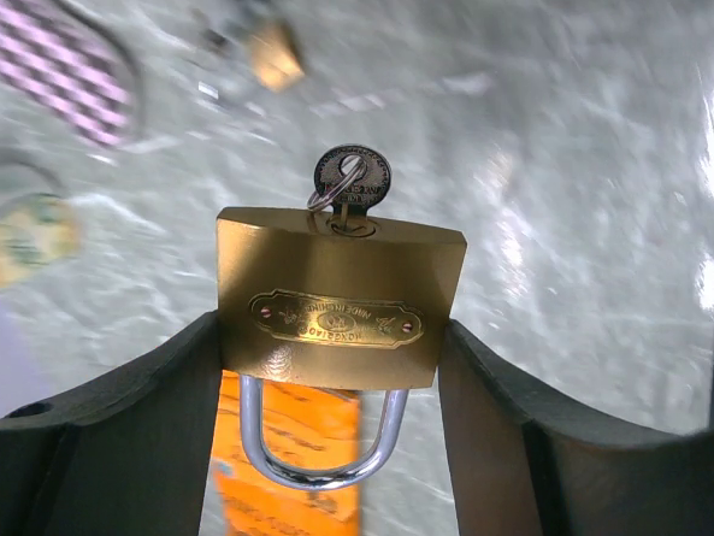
The z-distance from the camera to the spot at x=426, y=269 is 13 centimeters.
Between the spot at x=572, y=373 and the spot at x=348, y=452, the nearer to the camera turns out to be the spot at x=572, y=373.
From the look of it, the spot at x=641, y=419 is 29 centimeters from the camera.
